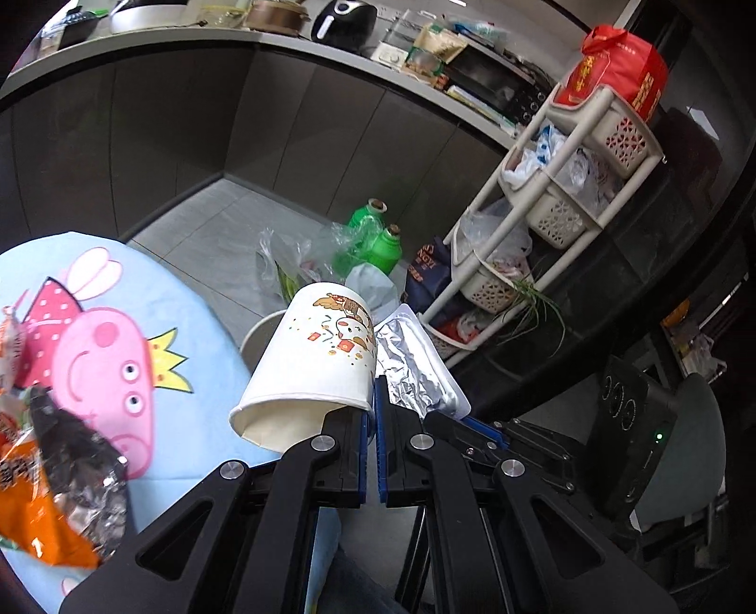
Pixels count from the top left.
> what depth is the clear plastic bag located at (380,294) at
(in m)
Close to 0.889 metres.
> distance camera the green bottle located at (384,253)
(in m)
Maybe 0.888 metres.
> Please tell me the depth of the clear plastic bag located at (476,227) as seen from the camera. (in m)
Looks like 0.843 metres.
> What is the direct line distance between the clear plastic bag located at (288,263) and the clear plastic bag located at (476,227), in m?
Just about 0.629 metres.
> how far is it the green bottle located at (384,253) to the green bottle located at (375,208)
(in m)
Looks like 0.187 metres.
